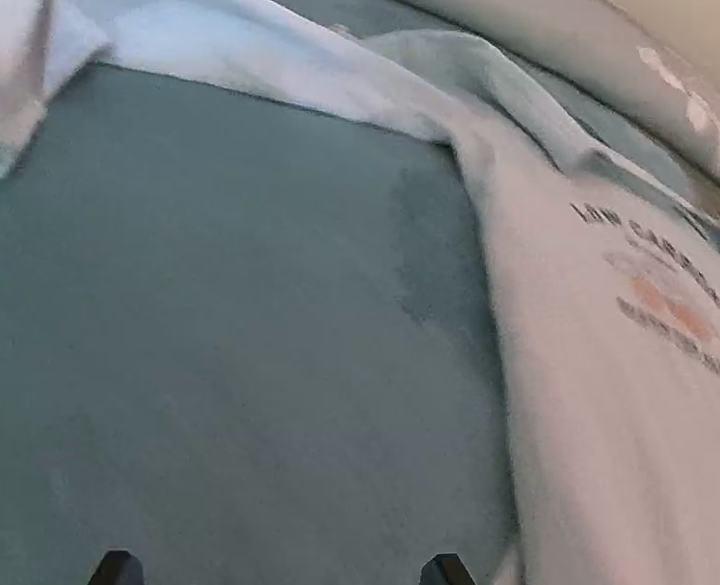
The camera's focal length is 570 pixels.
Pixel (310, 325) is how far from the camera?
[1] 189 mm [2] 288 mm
1
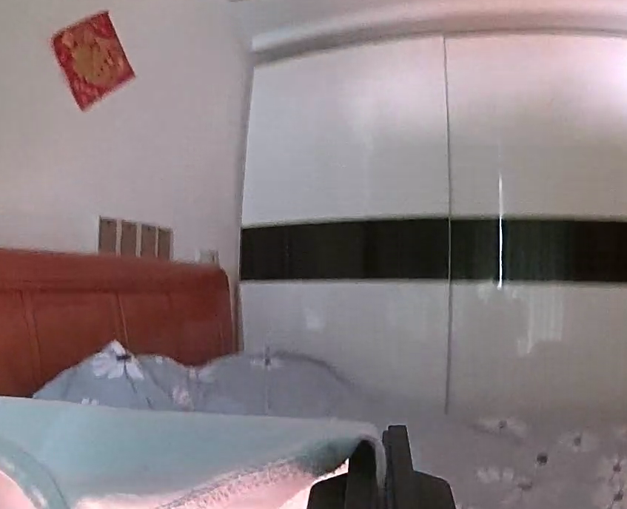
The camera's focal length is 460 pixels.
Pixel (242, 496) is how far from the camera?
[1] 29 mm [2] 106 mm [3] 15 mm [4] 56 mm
2
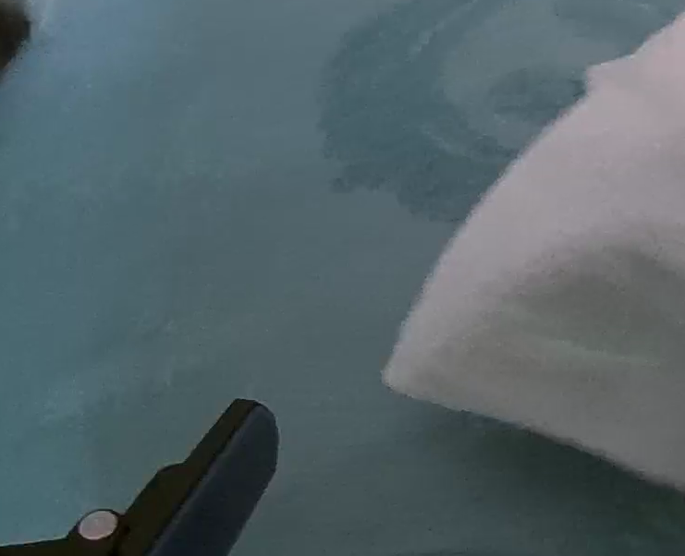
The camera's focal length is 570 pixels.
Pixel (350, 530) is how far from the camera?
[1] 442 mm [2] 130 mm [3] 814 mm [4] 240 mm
2
